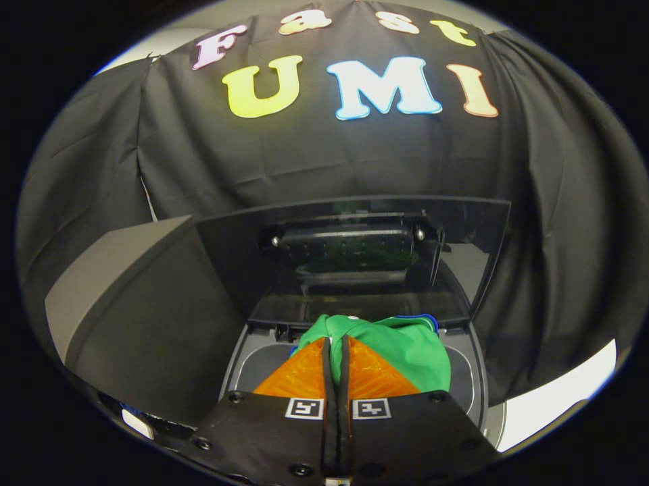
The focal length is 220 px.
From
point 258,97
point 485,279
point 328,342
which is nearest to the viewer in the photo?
point 328,342

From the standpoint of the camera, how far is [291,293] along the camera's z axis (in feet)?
0.90

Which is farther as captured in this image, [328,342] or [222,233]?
[222,233]

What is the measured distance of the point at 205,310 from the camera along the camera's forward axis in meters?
0.27

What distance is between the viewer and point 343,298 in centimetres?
26.8

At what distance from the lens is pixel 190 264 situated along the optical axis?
26.1 centimetres

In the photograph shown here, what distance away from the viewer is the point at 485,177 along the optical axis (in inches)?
25.39

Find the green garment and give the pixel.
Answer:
(405, 347)

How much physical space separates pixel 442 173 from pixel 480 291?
59.7 cm

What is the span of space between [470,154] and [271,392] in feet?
2.91

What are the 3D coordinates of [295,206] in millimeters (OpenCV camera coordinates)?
(-28, -39, 206)

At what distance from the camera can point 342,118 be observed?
630 mm

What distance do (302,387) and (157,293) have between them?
0.731 feet

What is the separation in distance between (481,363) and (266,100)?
3.271 ft

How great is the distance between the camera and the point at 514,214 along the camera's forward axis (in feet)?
2.17

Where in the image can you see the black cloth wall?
(578, 202)

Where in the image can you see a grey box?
(125, 297)

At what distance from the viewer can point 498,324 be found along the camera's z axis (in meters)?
0.71

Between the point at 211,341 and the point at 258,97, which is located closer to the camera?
the point at 211,341

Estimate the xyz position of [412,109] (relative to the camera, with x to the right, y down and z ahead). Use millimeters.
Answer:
(278, -516, 565)

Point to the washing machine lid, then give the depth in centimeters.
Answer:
(476, 256), 20.3 centimeters
